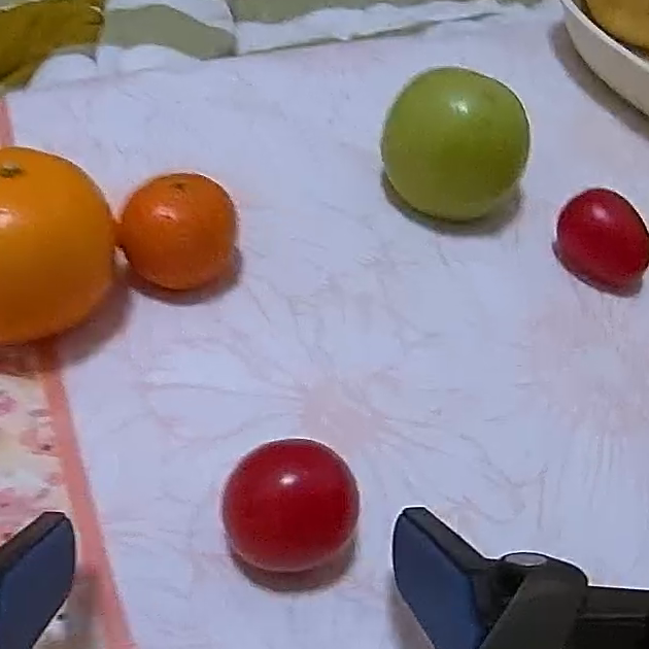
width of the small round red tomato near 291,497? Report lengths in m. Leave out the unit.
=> 0.030
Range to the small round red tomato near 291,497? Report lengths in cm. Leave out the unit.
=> 16.0
